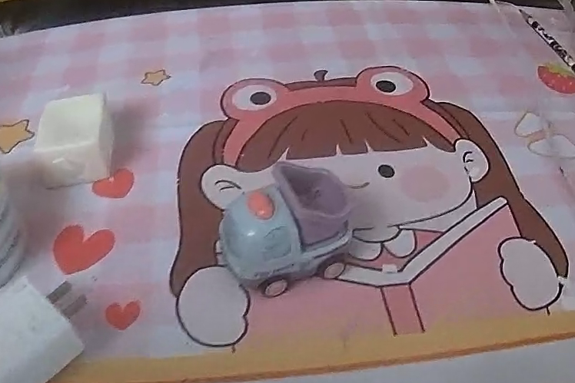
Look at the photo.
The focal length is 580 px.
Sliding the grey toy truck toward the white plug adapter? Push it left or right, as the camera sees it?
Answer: left
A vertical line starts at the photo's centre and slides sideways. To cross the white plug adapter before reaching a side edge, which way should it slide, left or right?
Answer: left
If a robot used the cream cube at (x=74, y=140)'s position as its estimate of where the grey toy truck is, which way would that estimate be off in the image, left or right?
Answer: left
